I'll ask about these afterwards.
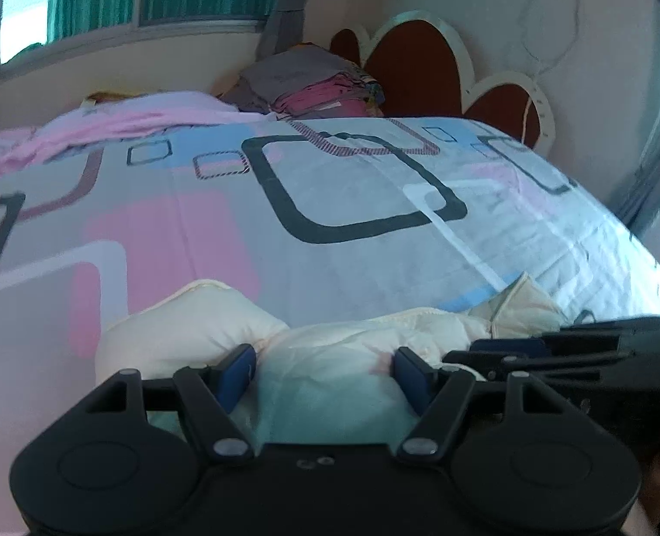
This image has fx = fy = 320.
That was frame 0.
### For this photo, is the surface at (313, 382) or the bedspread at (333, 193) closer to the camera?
the surface at (313, 382)

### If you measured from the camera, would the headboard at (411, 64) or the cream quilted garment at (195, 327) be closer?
the cream quilted garment

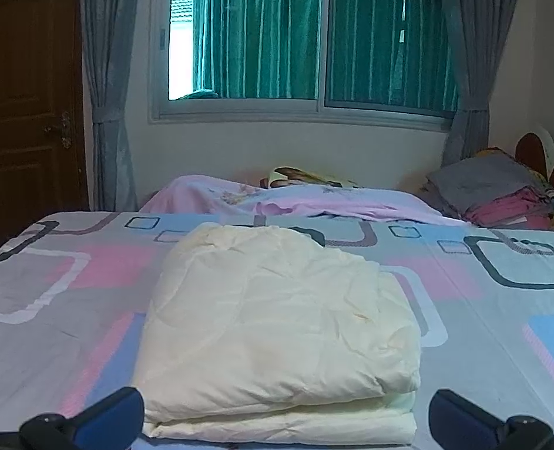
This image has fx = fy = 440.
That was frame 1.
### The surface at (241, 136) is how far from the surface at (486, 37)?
144.1 centimetres

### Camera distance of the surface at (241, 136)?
221.7 centimetres

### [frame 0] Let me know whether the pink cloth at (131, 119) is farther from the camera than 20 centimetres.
yes

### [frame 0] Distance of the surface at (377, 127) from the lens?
57.5 centimetres

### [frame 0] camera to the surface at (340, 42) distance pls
154.1 centimetres

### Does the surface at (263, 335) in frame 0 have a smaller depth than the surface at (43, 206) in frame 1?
yes

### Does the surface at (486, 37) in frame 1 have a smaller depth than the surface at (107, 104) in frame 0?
no

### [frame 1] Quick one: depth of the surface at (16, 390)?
38.3 centimetres

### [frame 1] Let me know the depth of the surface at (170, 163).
222.0 centimetres

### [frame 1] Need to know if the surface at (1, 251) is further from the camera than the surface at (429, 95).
no

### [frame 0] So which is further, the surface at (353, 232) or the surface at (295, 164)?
the surface at (295, 164)

